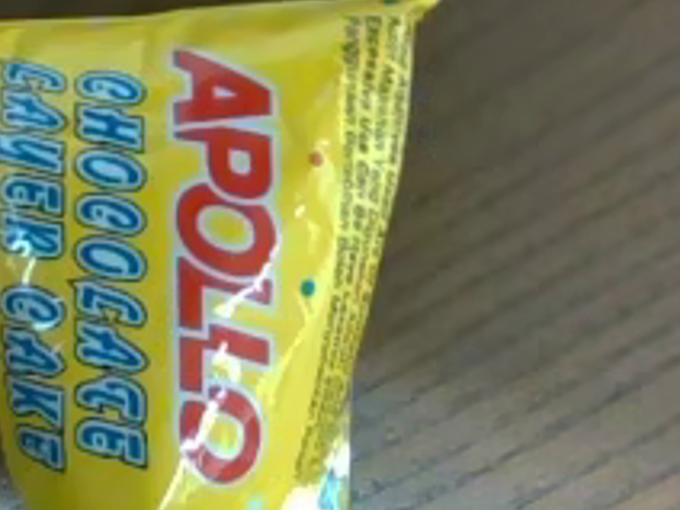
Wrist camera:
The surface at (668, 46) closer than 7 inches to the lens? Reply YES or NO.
YES

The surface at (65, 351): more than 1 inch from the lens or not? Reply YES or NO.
YES

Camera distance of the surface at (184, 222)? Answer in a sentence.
It's 3.6 inches away.

